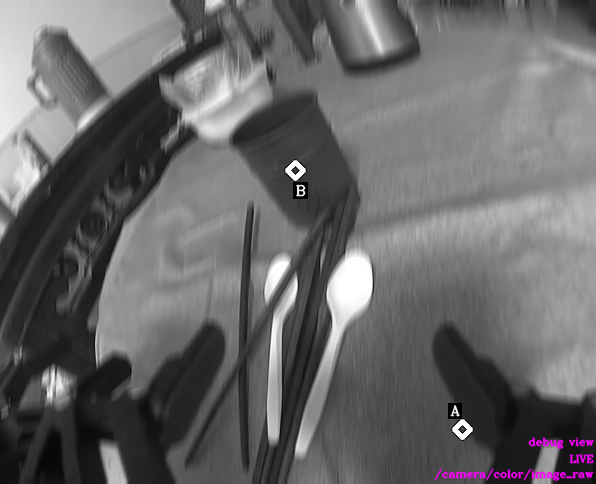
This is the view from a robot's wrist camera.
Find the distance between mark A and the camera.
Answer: 4.9 inches
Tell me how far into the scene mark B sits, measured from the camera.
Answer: 8.9 inches
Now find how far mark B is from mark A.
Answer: 8.2 inches
